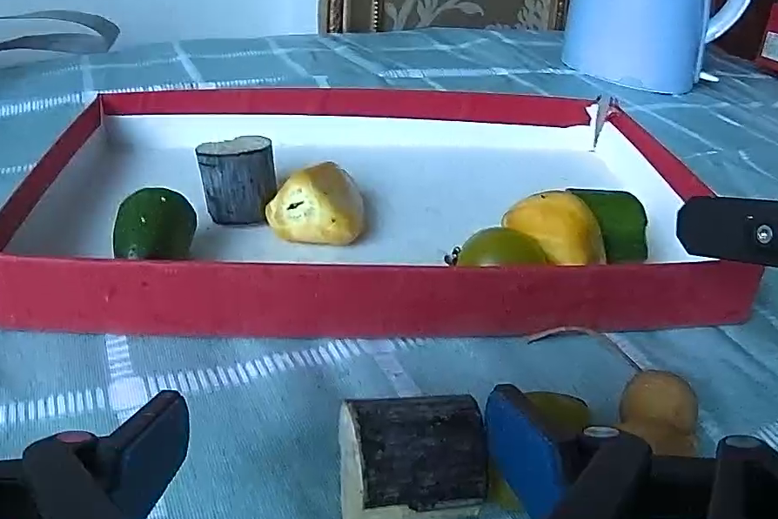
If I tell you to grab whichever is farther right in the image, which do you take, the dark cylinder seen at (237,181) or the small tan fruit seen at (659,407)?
The small tan fruit
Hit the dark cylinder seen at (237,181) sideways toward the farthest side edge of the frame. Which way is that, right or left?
Right
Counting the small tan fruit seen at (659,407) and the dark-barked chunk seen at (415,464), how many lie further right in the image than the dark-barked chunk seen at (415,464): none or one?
One
